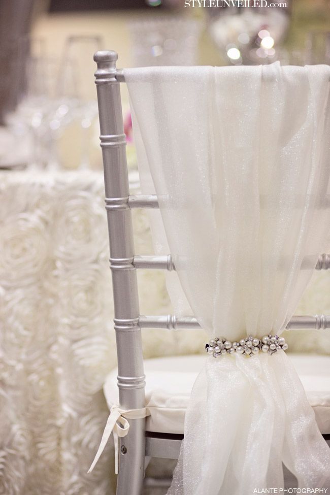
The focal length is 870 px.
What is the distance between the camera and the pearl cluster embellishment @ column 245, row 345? 126.1 cm
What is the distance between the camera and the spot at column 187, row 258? 125.2 cm
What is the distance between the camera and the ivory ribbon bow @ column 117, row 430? 130.9 cm
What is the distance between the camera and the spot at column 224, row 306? 124.8 cm
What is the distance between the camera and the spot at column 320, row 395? 129.7 cm
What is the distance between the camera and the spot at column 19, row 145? 194.7 cm
